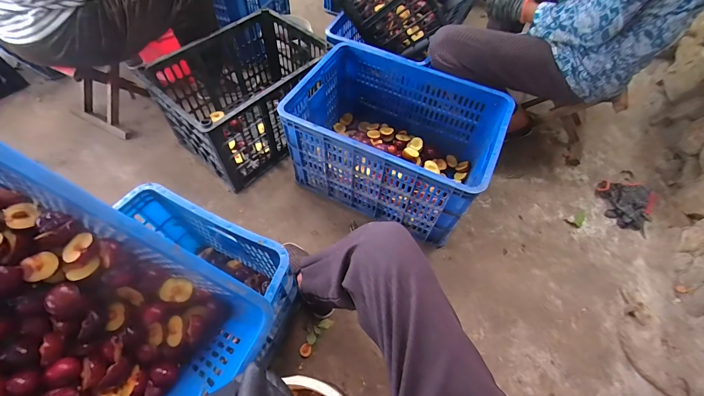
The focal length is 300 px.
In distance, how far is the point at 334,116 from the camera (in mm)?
1102

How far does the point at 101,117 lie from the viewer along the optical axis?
1.121 meters

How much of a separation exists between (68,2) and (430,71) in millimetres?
952

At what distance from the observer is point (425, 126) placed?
3.396 feet

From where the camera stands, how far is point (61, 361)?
46.1 centimetres

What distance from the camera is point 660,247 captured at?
88.7 centimetres

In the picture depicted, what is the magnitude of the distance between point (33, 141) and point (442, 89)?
1.406 meters

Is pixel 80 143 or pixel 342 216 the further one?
pixel 80 143

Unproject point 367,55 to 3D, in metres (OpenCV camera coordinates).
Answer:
(0.049, -0.445, 0.950)

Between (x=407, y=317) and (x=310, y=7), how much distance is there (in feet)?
5.780

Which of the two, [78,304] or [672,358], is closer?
[78,304]

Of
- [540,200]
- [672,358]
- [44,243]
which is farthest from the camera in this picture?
[540,200]

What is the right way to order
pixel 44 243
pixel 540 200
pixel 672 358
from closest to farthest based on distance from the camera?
pixel 44 243 < pixel 672 358 < pixel 540 200

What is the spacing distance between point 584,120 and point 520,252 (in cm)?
67.2

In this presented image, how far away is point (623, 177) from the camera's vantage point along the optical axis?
1062mm

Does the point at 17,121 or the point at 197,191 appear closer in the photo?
the point at 197,191

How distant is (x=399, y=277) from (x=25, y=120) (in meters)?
1.476

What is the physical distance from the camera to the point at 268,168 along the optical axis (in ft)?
3.469

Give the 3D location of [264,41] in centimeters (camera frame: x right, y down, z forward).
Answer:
(-32.5, -58.2, 113.4)

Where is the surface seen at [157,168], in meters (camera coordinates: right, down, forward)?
(-0.656, -0.100, 1.027)

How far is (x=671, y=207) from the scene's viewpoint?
915 mm

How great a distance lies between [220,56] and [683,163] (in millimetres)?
1577

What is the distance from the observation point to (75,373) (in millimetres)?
471
